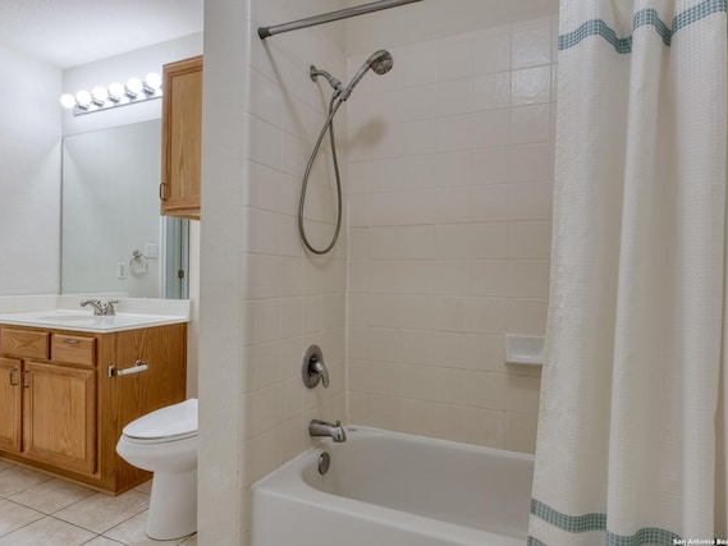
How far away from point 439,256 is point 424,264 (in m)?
0.07

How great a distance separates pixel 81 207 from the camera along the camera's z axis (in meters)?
3.22

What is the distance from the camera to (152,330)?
2.48m

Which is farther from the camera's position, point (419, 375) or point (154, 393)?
point (154, 393)

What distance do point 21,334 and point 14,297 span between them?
666 mm

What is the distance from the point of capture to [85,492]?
7.59 ft

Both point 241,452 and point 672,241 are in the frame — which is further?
point 241,452

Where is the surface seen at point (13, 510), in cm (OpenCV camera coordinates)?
(-165, 112, 214)

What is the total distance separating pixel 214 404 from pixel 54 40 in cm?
285

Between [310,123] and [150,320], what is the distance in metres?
1.66

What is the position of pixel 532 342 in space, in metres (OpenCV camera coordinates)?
(0.61, 0.25, 1.60)

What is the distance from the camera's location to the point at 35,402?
8.01ft

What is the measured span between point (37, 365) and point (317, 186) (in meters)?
1.92

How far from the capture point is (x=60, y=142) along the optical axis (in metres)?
3.30

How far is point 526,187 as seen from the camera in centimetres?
160

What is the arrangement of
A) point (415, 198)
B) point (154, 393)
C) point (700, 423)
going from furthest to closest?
point (154, 393) > point (415, 198) > point (700, 423)

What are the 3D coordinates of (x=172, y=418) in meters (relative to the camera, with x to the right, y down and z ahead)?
(-0.88, 0.67, 2.06)

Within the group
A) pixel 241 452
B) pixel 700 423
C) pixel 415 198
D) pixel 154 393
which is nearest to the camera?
pixel 700 423

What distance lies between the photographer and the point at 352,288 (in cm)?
191

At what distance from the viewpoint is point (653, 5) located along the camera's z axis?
863mm

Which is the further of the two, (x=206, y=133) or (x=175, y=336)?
(x=175, y=336)

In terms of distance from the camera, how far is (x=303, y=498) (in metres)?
1.28

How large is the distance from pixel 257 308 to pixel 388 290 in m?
0.65
